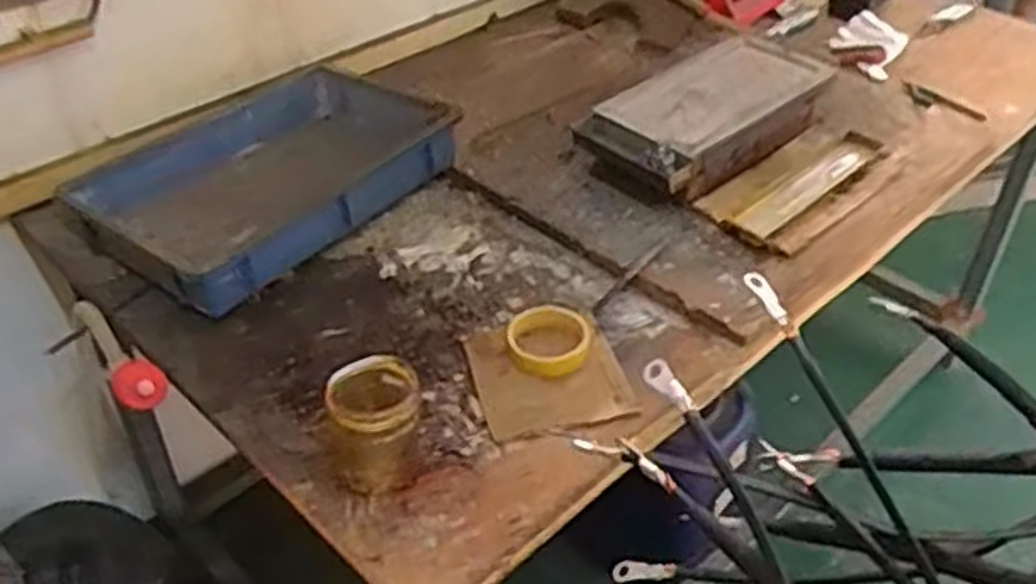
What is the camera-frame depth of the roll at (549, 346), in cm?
103.1
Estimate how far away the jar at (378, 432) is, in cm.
89.0
